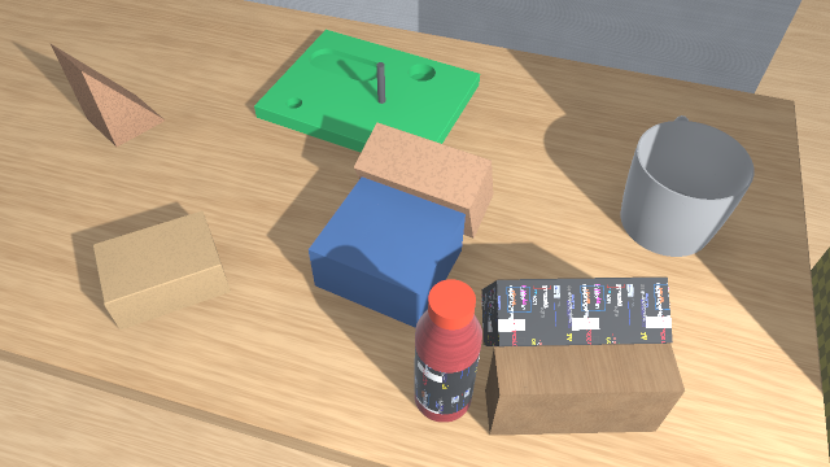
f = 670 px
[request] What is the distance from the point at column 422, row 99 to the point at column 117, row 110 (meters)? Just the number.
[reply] 0.315
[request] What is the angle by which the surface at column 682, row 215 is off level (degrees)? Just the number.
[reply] 87
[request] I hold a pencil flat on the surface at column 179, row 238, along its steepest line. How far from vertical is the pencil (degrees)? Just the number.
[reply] 90
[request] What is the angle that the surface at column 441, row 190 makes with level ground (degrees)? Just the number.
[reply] 20
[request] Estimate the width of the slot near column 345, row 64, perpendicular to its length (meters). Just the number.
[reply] 0.039
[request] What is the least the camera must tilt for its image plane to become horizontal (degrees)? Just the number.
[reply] 39
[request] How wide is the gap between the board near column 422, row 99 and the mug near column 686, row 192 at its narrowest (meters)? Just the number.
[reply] 0.192
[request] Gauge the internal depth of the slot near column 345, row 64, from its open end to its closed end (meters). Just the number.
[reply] 0.007
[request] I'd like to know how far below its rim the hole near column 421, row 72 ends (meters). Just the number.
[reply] 0.014
